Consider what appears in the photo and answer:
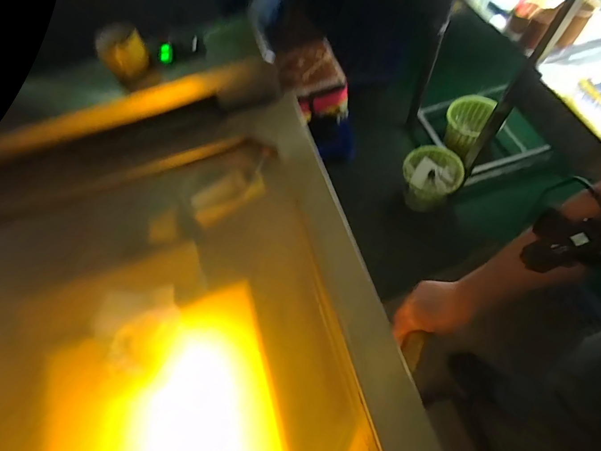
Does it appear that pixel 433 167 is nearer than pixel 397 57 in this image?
Yes

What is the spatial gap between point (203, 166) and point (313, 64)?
0.770 meters

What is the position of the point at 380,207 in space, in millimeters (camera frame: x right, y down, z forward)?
(441, -100, 1732)

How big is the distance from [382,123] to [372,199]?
0.420m

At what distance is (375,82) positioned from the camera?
5.627ft

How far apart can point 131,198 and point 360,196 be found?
4.076 ft

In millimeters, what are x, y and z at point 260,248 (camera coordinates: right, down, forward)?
(-94, 55, 738)

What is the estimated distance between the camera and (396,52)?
4.999ft

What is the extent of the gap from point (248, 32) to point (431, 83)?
1274mm

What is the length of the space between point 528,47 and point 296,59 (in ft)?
2.530

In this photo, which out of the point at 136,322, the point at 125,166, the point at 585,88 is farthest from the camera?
the point at 585,88

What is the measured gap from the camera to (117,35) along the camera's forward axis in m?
0.600

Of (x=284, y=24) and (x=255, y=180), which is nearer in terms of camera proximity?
(x=255, y=180)

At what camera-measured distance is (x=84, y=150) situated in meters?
0.664

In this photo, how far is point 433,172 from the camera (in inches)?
53.58

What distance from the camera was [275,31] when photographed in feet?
6.134

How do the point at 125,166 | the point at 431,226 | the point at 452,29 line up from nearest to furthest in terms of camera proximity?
the point at 125,166
the point at 452,29
the point at 431,226

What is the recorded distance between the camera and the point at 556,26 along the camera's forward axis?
2.807 feet

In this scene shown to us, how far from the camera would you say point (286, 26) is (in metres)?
1.860

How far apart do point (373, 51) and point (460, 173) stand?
2.508ft

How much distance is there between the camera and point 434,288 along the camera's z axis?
51.4 cm

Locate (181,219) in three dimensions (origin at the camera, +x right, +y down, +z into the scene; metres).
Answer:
(-0.289, -0.014, 0.763)
